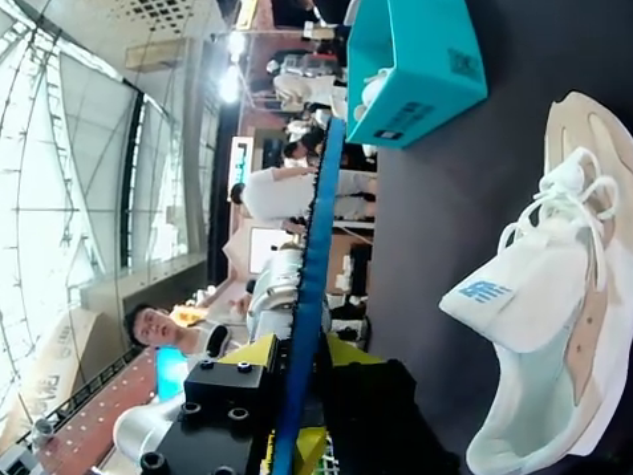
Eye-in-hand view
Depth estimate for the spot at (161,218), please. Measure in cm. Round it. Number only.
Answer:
574
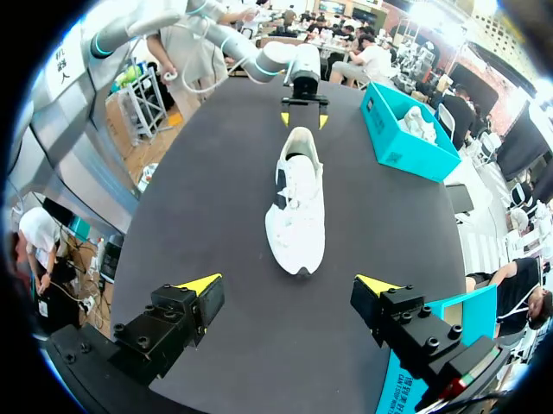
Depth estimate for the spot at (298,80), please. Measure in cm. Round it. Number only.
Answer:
40
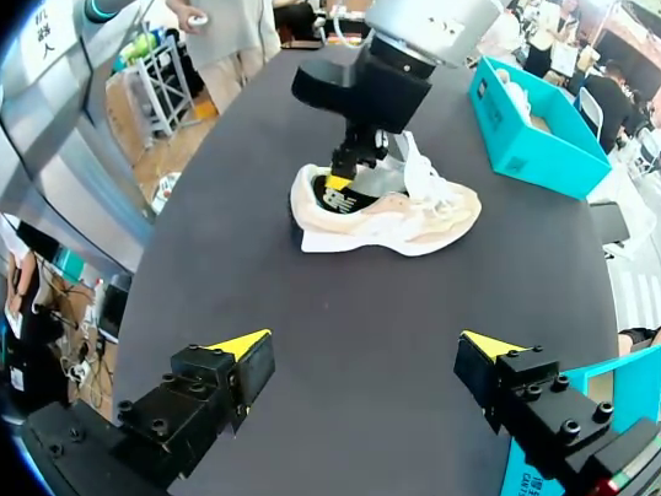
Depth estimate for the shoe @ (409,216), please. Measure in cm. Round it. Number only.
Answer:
32
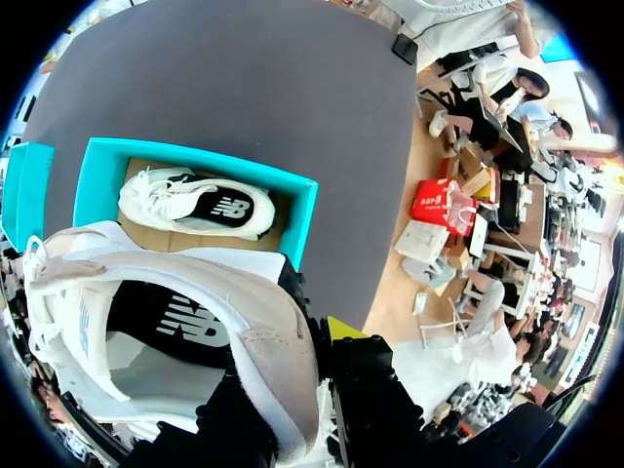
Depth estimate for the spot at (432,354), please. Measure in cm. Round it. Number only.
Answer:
168
